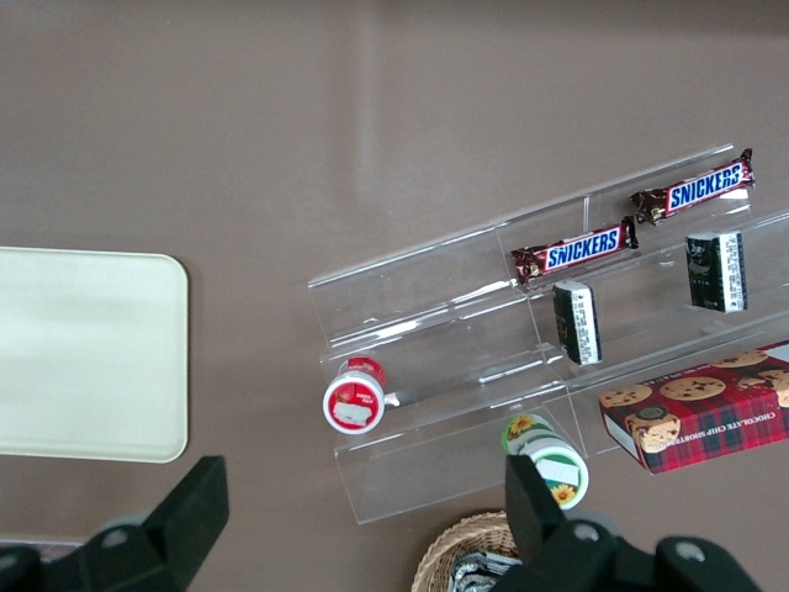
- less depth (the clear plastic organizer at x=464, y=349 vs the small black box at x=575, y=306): the small black box
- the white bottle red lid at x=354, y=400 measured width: 2 inches
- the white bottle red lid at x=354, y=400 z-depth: 17 inches
